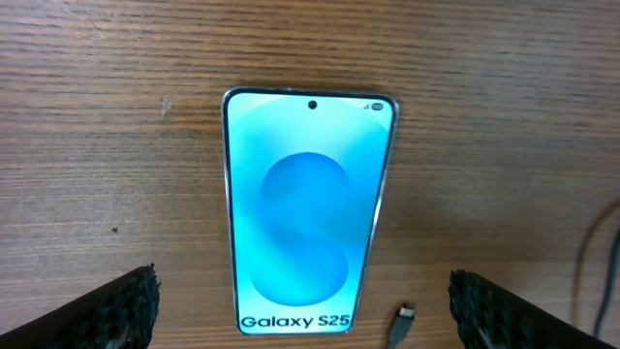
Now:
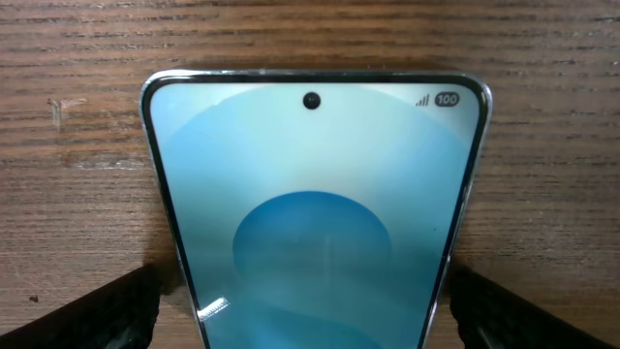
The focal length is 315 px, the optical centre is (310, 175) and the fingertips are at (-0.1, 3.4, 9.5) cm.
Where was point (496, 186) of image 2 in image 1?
[406, 155]
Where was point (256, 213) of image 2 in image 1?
[278, 164]
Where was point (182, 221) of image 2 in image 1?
[233, 170]
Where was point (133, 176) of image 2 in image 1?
[201, 144]
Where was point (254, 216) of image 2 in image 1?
[277, 165]
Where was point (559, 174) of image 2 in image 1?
[437, 149]
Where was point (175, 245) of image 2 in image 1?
[225, 185]
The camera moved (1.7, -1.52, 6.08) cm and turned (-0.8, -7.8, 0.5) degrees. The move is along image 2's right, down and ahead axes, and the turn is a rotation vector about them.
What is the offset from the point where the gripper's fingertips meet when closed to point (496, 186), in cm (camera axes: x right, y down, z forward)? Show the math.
Same point in image 1: (406, 155)
Lens distortion: small
Without the rotation = (406, 155) rotated by (0.8, 7.8, -0.5) degrees = (455, 148)
Disparity in x = 455 - 496 = -41 px
Pixels from centre = 455 - 310 = 145 px
Depth = (focal length * move right - pixels from centre * move ahead) / disparity = (315 * 1.7 - 145 * 6.08) / (-41) = (535.5 - 881.6) / (-41) = -346.1 / (-41) = 8.4 cm
Right of the camera = (x - centre x) * depth / focal length = (496 - 310) * 8.4 / 315 = 5.0 cm
Down from the camera = (y - centre y) * depth / focal length = (186 - 175) * 8.4 / 315 = 0.3 cm
Offset = (right, down, depth) - fingertips = (5.0, 0.3, 8.4) - (-0.1, 3.4, 9.5) = (5.1, -3.1, -1.1) cm
Between the fingers? no
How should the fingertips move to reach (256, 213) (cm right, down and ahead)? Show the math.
Same point in image 1: (278, 164)
Lens distortion: small
Without the rotation = (278, 164) rotated by (0.8, 7.8, -0.5) degrees = (321, 160)
Disparity in x = 321 - 256 = 65 px
Pixels from centre = 321 - 310 = 11 px
Depth = (focal length * move right - pixels from centre * move ahead) / disparity = (315 * 1.7 - 11 * 6.08) / 65 = (535.5 - 66.88) / 65 = 468.62 / 65 = 7.2 cm
Right of the camera = (x - centre x) * depth / focal length = (256 - 310) * 7.2 / 315 = -1.2 cm
Down from the camera = (y - centre y) * depth / focal length = (213 - 175) * 7.2 / 315 = 0.9 cm
Offset = (right, down, depth) - fingertips = (-1.2, 0.9, 7.2) - (-0.1, 3.4, 9.5) = (-1.1, -2.5, -2.3) cm
Between the fingers? no
